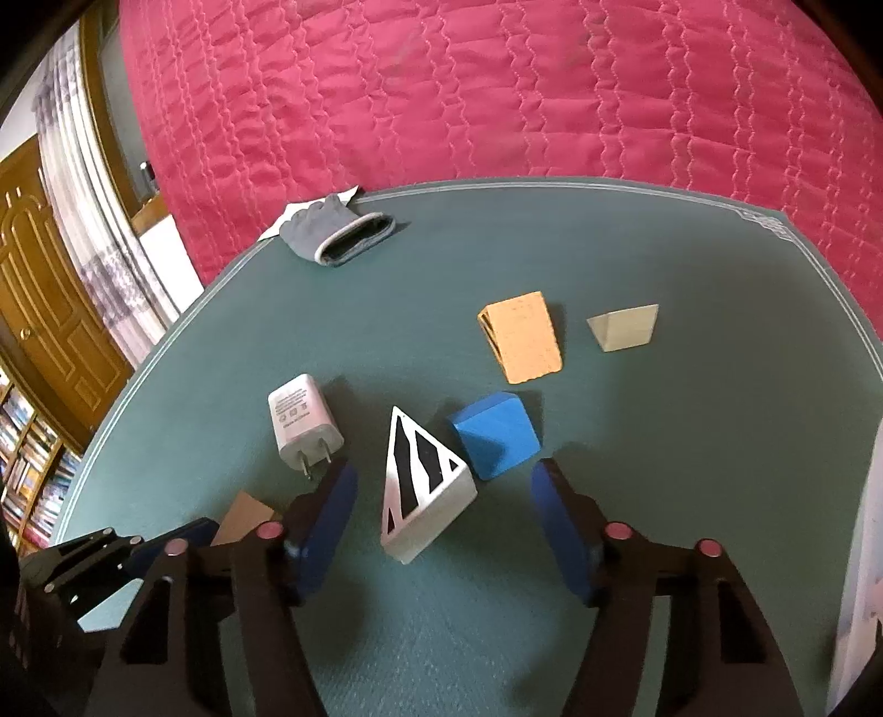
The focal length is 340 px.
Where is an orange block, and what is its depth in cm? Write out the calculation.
Position in the image: (519, 332)
Endpoints: (508, 299), (533, 378)
Span in the image = √((533 − 508)² + (378 − 299)²) = 83 px
Physical span ≈ 4.1 cm
Distance = focal length × physical span / span in the image = 340 × 4.1 / 83 = 16.8 cm
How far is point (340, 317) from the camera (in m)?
0.238
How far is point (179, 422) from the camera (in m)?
0.203
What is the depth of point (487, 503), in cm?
13.0
